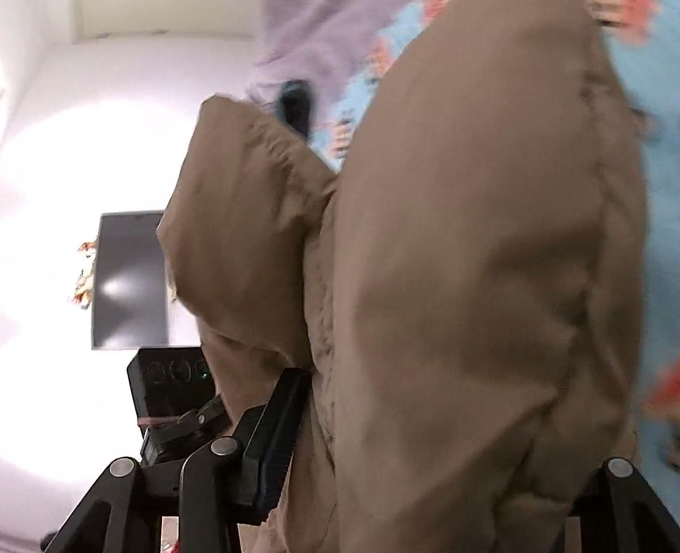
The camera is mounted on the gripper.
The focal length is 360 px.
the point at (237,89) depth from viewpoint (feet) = 7.1
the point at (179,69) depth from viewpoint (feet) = 6.5
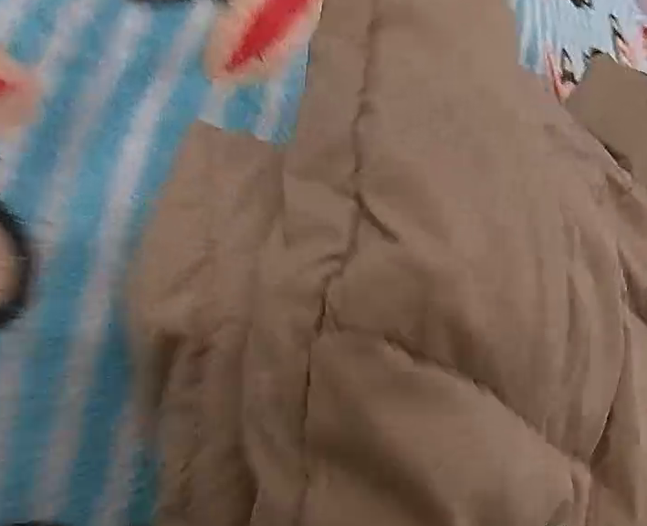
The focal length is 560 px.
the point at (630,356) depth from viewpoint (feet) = 0.5
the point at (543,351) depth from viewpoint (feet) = 0.4
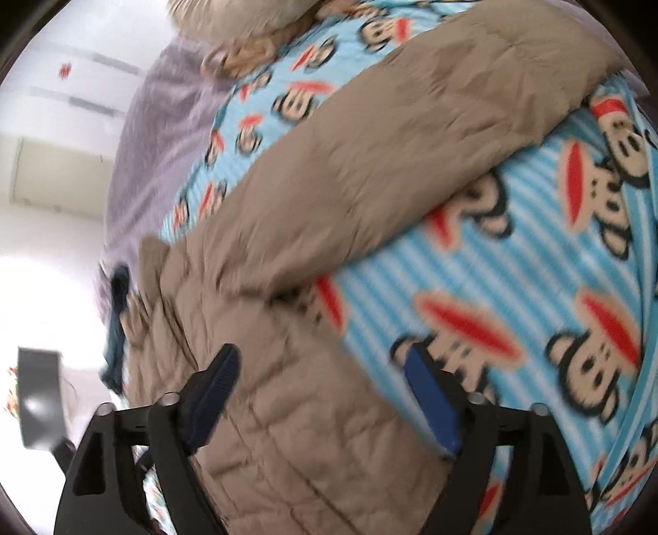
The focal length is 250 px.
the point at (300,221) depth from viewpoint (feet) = 0.6
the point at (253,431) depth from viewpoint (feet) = 0.6
